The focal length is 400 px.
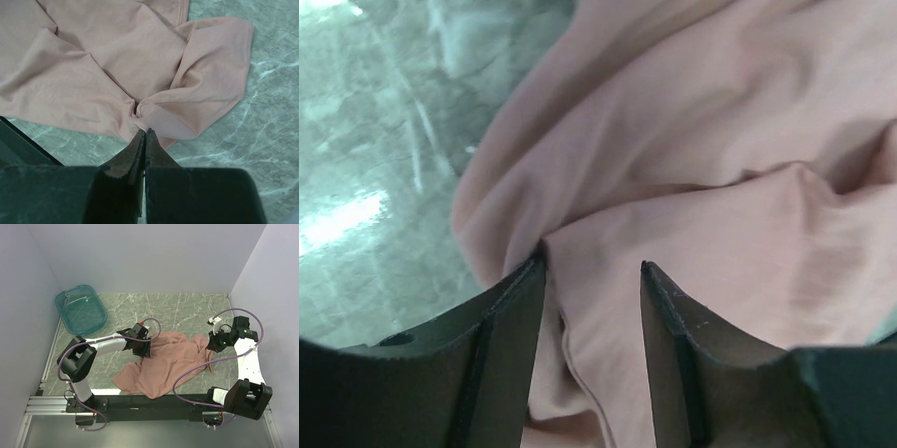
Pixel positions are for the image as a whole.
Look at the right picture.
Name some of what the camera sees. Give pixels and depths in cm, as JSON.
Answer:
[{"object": "t-shirt", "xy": [743, 177], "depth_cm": 17.3}]

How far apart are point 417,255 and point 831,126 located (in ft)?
0.60

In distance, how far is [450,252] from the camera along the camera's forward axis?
15.0cm

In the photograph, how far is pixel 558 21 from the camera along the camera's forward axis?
0.13 meters

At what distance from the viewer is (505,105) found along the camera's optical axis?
12.8 cm

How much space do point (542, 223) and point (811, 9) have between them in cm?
12.5

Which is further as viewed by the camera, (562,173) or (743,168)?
(743,168)

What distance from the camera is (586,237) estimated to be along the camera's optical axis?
154 millimetres

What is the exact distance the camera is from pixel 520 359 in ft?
0.37

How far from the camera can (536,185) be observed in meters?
0.14

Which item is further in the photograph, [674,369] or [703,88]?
[703,88]

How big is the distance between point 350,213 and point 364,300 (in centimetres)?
3.5

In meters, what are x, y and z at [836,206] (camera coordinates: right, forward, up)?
(0.112, 0.184, 0.008)

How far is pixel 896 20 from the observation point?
0.16 m

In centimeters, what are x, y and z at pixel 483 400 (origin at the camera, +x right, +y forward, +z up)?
(-2.3, 8.0, -3.5)

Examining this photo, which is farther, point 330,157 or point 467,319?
point 330,157

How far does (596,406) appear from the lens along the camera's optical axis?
0.567 ft

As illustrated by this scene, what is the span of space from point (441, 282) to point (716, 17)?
13.8 centimetres
